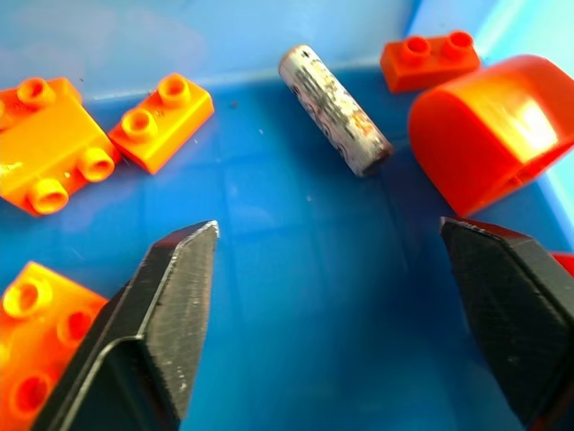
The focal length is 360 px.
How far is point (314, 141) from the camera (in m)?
0.122
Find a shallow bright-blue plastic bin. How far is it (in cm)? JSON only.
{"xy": [295, 268], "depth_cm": 10.5}
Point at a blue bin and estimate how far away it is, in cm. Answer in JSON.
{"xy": [268, 234], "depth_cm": 10.9}
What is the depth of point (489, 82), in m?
0.095
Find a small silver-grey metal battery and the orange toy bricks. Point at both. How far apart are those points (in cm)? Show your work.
Small silver-grey metal battery: pixel (335, 123), depth ~ 11.2 cm
Orange toy bricks: pixel (163, 121), depth ~ 11.1 cm
Gap across the image ~ 5.4 cm
Depth gap = 11.2 - 11.1 = 0.1 cm
Distance = sqrt(gap across the image**2 + depth gap**2) = sqrt(5.4**2 + 0.1**2) = 5.4 cm
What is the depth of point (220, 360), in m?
0.093
